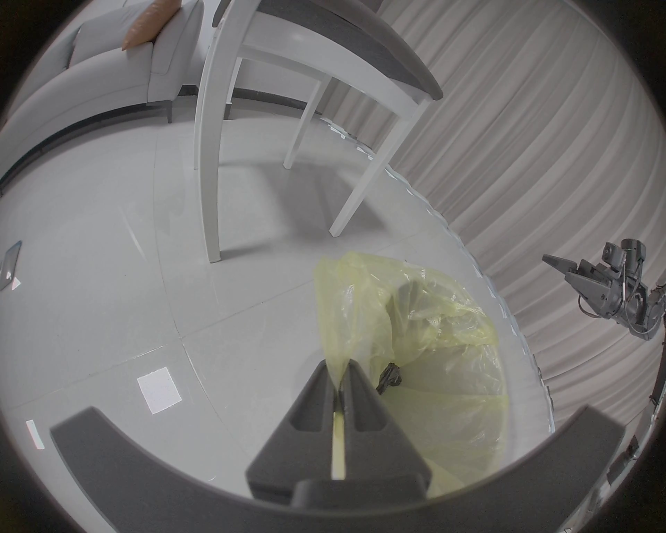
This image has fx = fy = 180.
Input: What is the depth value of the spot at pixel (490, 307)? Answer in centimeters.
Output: 85.3 cm
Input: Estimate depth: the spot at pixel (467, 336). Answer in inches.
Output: 6.4 in
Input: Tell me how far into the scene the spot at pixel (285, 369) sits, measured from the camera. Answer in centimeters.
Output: 28.5 cm
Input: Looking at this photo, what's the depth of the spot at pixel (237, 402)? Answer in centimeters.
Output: 22.0 cm
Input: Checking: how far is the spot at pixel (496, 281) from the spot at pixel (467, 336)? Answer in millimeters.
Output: 1394 mm
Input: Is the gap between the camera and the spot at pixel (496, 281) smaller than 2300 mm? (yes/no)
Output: Yes
